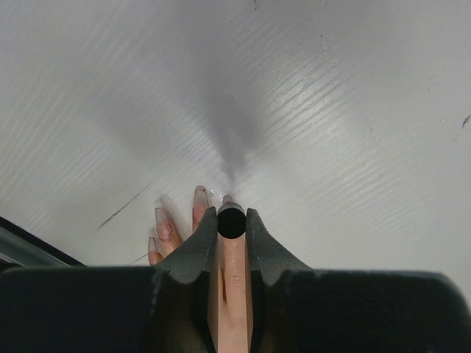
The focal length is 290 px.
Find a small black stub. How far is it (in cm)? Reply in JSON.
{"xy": [231, 220], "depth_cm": 14.7}
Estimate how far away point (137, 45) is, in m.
0.14
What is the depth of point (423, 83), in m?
0.14
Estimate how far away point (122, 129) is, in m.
0.16
